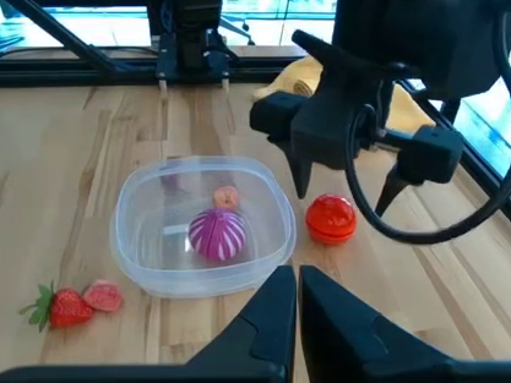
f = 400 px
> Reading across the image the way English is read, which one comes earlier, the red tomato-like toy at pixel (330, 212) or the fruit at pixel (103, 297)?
The fruit
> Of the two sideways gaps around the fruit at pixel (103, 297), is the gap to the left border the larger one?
No
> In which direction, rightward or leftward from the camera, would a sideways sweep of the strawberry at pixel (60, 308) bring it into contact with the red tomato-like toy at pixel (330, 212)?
Rightward
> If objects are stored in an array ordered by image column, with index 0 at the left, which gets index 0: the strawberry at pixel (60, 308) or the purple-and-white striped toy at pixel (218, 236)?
The strawberry
